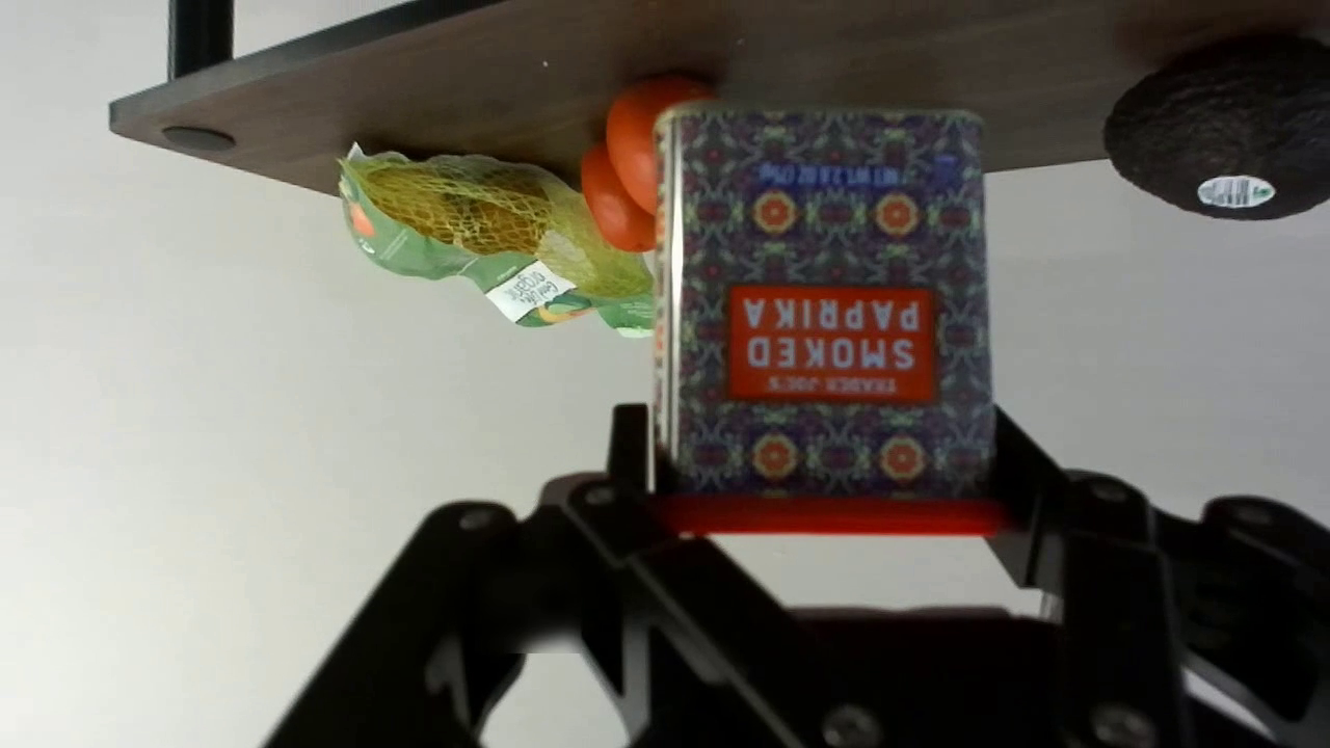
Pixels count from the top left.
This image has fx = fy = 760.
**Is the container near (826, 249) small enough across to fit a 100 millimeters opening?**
Yep.

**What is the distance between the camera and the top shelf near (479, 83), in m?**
0.336 meters.

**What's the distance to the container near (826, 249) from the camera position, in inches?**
5.5 inches.

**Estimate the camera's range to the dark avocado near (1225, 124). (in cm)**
28.3 centimeters.

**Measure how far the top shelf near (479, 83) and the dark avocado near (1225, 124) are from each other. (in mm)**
297 millimeters.

